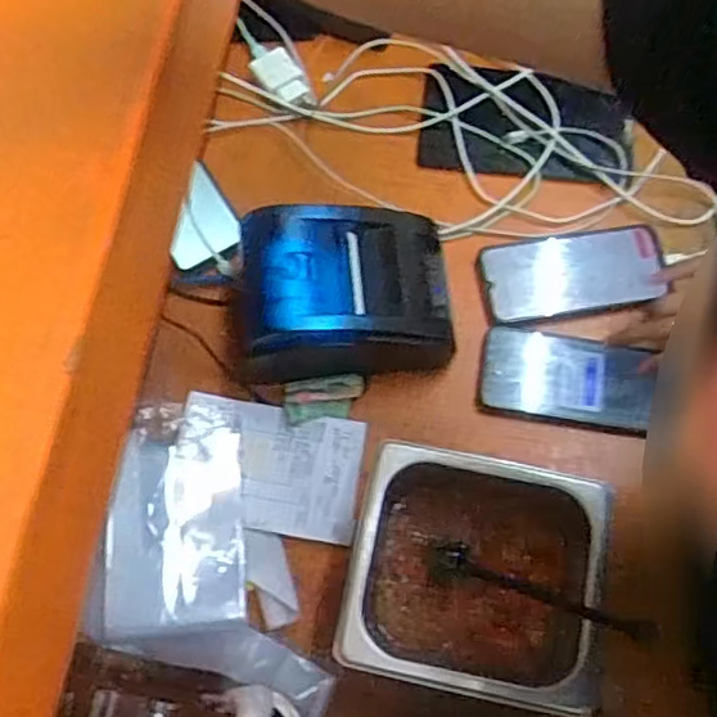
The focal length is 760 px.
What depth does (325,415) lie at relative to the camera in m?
0.661

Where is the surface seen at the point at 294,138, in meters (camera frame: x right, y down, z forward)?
(-0.064, -0.222, 0.766)

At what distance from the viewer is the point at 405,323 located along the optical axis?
24.53 inches

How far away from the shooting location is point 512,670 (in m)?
0.564

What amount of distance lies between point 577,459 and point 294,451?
0.250 metres

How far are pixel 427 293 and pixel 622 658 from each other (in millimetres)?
346

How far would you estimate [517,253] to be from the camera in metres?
0.727

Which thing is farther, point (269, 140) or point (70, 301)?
point (269, 140)

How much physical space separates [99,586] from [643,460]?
45.7cm

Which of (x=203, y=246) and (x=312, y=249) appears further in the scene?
(x=203, y=246)

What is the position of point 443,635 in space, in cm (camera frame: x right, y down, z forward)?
(6.5, 21.0, 57.5)

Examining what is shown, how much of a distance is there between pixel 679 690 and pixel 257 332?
1.464 ft

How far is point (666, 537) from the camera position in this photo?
2.125 feet

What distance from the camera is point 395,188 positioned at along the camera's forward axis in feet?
2.469

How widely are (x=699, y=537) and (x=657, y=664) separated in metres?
0.110

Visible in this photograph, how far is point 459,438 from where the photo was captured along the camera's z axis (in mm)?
678

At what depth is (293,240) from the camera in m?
0.620

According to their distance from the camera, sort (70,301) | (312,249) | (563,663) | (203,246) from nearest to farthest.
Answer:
(70,301) < (563,663) < (312,249) < (203,246)

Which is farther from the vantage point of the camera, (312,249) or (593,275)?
(593,275)

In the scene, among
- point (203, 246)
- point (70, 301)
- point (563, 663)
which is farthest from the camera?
point (203, 246)

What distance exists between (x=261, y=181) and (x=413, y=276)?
0.750 feet

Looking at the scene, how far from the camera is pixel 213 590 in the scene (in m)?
0.583

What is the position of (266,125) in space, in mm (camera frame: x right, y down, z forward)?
(-94, -239, 779)
